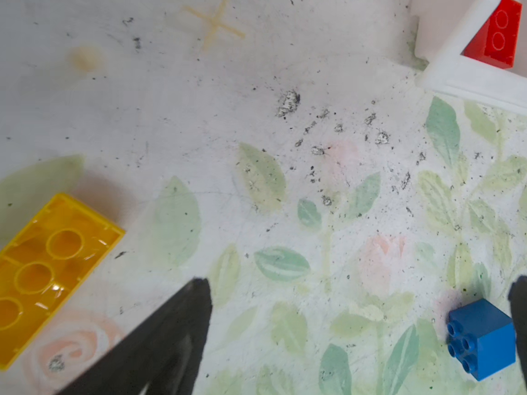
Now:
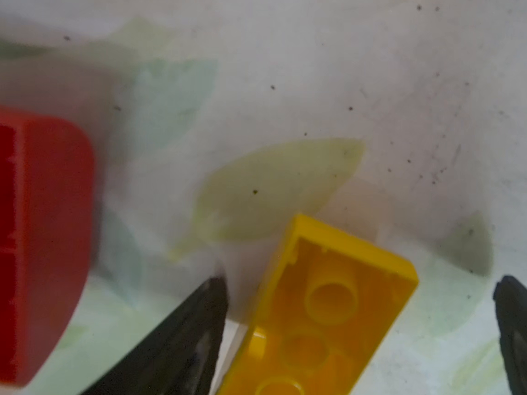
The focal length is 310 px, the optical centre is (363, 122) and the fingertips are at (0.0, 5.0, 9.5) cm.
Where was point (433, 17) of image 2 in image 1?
[104, 81]
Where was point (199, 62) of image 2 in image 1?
out of view
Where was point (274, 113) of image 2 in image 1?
[13, 153]
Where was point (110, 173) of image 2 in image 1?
out of view
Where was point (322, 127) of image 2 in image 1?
[50, 153]
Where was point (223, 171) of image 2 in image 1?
out of view
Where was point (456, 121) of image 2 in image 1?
[139, 129]
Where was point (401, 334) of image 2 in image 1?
[154, 272]
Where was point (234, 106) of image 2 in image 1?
out of view
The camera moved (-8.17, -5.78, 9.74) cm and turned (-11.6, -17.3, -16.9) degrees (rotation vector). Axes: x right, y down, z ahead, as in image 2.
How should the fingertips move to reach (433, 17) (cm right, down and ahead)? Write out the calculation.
In image 1: (104, 81)
Lens distortion: small
With the camera's turn undone = (104, 81) rotated by (11.6, 17.3, 16.9) degrees = (250, -27)
Disparity in x = 250 - 433 = -183 px
Pixels from centre = 250 - 363 = -113 px
Depth = (focal length * move right - pixels from centre * move ahead) / disparity = (310 * (-8.17) - (-113) * 9.74) / (-183) = (-2532.7 - (-1100.62)) / (-183) = -1432.08 / (-183) = 7.8 cm
Right of the camera = (x - centre x) * depth / focal length = (433 - 363) * 7.8 / 310 = 1.8 cm
Down from the camera = (y - centre y) * depth / focal length = (17 - 122) * 7.8 / 310 = -2.6 cm
From the fingertips = (right, down, depth) - fingertips = (1.8, -2.6, 7.8) - (0.0, 5.0, 9.5) = (1.8, -7.6, -1.7) cm
Between the fingers? no
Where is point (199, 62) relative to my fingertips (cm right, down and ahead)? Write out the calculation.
In image 1: out of view, so can't triangulate
Depth by eye ~ 7.7 cm
Right of the camera = (x - centre x) * depth / focal length = (199 - 363) * 7.7 / 310 = -4.1 cm
Down from the camera = (y - centre y) * depth / focal length = (62 - 122) * 7.7 / 310 = -1.5 cm
From the fingertips = (right, down, depth) - fingertips = (-4.1, -1.5, 7.7) - (0.0, 5.0, 9.5) = (-4.1, -6.5, -1.8) cm
Between the fingers? no
